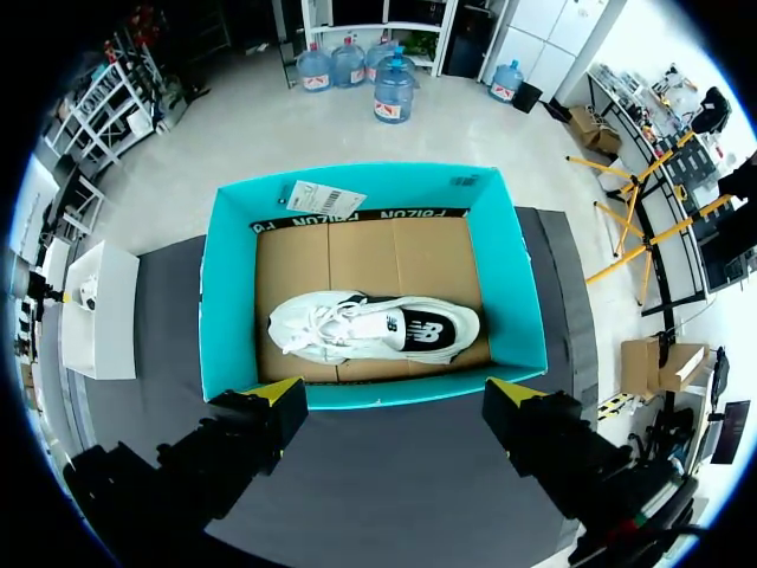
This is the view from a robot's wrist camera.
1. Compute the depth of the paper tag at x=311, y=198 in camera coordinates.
33.5 centimetres
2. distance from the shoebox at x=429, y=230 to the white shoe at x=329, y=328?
25.0 centimetres
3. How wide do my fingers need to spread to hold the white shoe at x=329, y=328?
7.6 centimetres
